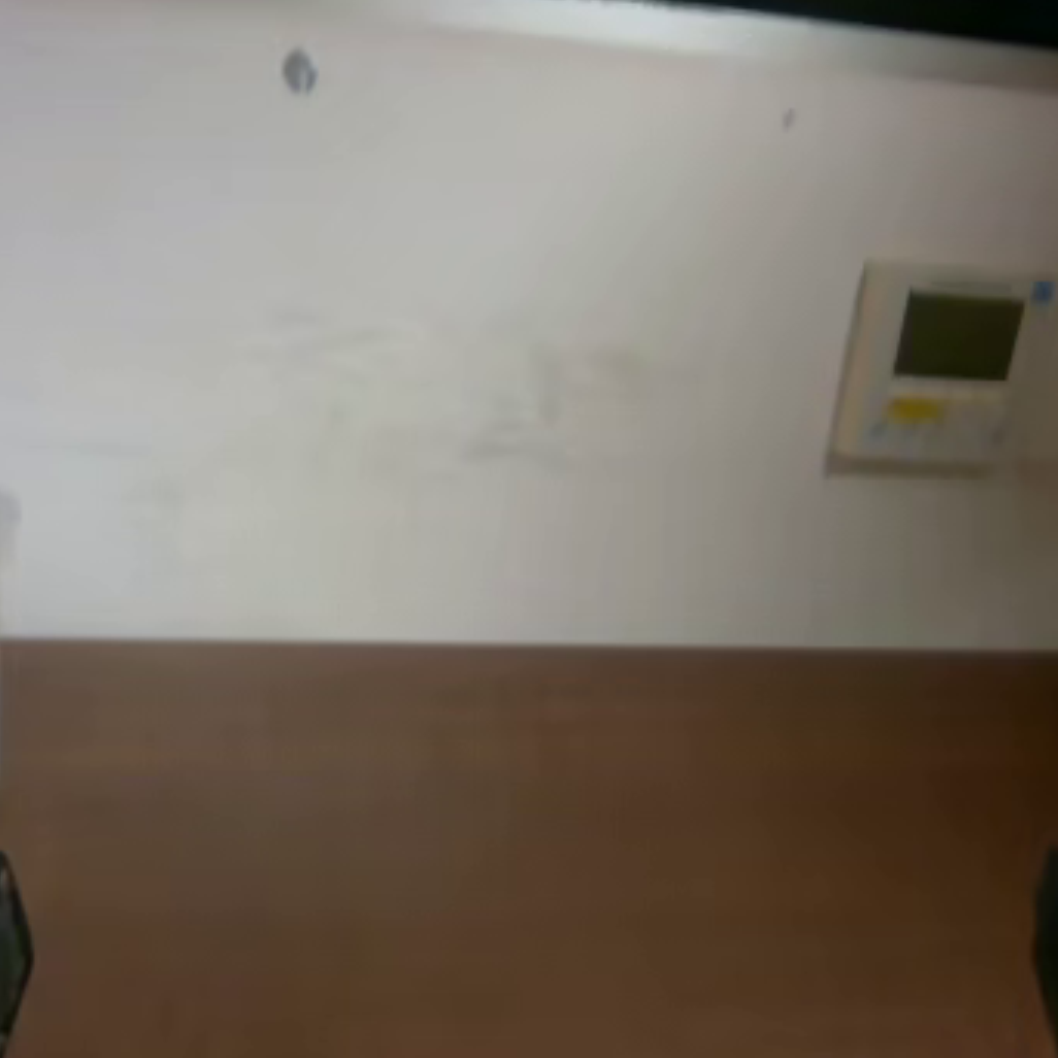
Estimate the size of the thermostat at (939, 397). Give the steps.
True span ≈ 12.6 cm
Endpoints: (926, 470), (963, 269)
Apparent span = sqrt((963 - 926)^2 + (470 - 269)^2) = 204 px
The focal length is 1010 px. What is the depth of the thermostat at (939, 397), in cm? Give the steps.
Distance = focal length * true span / apparent span = 1010 * 12.6 / 204 = 62.4 cm
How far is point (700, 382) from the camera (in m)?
0.615
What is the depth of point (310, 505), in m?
0.612
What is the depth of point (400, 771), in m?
0.508
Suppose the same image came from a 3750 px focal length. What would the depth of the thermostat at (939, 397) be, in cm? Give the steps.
Distance = focal length * true span / apparent span = 3750 * 12.6 / 204 = 231.6 cm
